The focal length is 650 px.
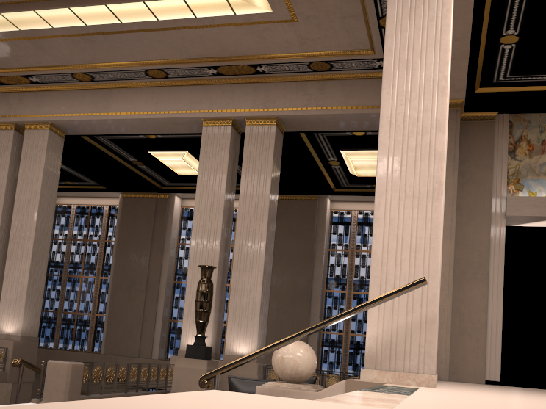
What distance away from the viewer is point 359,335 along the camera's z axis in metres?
20.1

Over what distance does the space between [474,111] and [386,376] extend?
8.32m

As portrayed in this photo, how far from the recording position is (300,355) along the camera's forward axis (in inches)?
272

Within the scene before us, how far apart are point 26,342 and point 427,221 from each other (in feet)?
37.8

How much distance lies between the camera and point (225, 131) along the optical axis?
14800mm

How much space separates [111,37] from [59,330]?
12.9 meters

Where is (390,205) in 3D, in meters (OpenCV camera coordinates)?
(1.24, 0.02, 6.90)

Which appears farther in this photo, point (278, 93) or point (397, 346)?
point (278, 93)

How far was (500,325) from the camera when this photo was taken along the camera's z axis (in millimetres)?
12397

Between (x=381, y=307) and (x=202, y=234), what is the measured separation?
814 centimetres

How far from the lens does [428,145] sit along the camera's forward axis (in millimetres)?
6955

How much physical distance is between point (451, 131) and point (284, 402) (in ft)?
36.6

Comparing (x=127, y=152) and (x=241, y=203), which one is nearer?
(x=241, y=203)

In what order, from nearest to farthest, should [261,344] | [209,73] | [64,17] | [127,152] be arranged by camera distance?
[64,17] → [261,344] → [209,73] → [127,152]

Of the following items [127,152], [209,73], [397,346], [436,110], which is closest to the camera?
[397,346]

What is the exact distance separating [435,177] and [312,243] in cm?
1382

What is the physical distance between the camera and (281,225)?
20988 mm

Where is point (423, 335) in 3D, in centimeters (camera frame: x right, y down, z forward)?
(151, 132, 648)

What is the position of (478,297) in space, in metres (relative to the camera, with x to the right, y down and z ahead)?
(3.96, 1.81, 12.59)

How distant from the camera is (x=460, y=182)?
1322 cm

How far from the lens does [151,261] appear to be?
2184 cm

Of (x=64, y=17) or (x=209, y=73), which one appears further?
(x=209, y=73)

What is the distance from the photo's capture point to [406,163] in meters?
6.97
